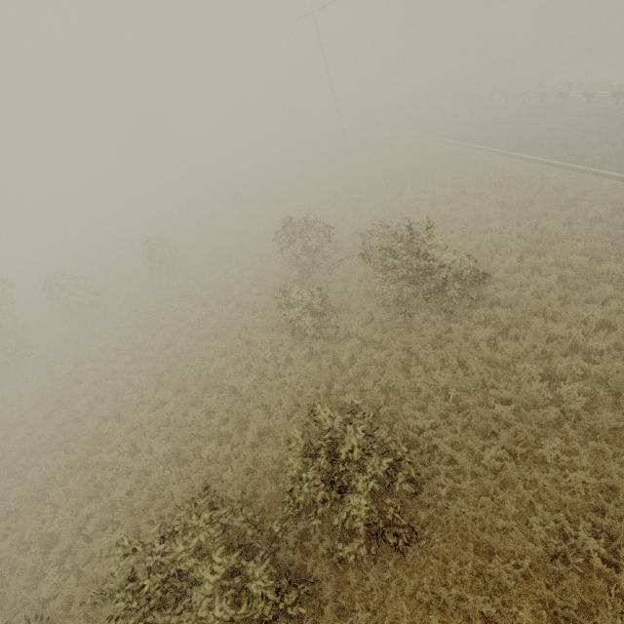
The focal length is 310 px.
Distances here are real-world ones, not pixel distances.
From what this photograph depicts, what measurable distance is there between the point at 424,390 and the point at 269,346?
6.28 m

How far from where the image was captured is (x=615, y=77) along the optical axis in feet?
83.5

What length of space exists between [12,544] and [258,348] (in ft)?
31.4

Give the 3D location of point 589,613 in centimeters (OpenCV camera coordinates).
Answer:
(461, 502, 519)

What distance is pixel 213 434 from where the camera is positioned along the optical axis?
34.1ft

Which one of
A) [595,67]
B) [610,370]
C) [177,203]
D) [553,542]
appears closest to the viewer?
[553,542]

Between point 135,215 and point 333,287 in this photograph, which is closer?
point 333,287

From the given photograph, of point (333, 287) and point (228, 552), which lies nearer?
point (228, 552)

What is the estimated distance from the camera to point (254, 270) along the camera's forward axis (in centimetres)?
1875

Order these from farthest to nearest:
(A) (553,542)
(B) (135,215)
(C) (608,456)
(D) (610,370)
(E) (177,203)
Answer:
1. (B) (135,215)
2. (E) (177,203)
3. (D) (610,370)
4. (C) (608,456)
5. (A) (553,542)

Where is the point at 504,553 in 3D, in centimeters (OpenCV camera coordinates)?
(375, 470, 607)

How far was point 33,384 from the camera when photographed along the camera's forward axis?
16469 mm

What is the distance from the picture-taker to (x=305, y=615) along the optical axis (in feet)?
20.8

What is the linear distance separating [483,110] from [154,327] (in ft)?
106

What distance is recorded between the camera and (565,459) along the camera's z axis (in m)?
6.54

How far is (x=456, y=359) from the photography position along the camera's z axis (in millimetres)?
9578

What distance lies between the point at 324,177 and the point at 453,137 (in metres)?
10.9

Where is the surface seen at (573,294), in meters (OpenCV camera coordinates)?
(8.48, -0.55, 10.10)

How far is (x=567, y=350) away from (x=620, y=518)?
12.8 ft
